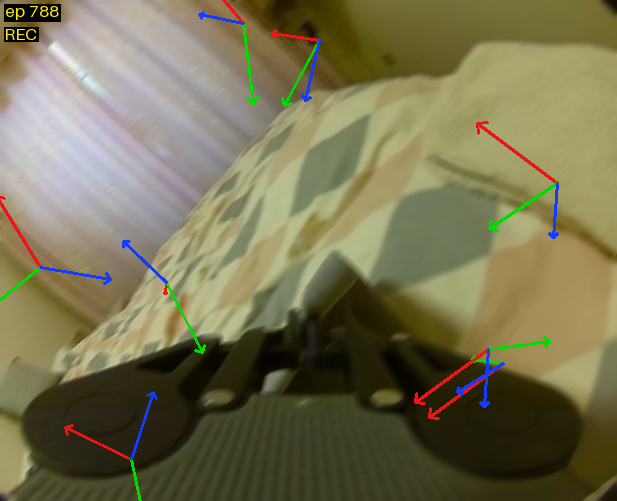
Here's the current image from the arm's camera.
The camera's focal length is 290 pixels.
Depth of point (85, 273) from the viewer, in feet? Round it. Point (85, 273) sits about 6 feet away.
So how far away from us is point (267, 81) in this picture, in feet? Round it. The camera is 5 feet from point (267, 81).
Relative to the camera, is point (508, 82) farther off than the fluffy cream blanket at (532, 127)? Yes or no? yes
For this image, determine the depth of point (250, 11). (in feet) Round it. 4 feet or so.
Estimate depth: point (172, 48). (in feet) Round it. I'd say 4 feet.
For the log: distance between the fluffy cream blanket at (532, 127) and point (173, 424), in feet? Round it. 1 foot or so.
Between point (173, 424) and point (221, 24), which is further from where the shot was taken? Point (221, 24) is farther.
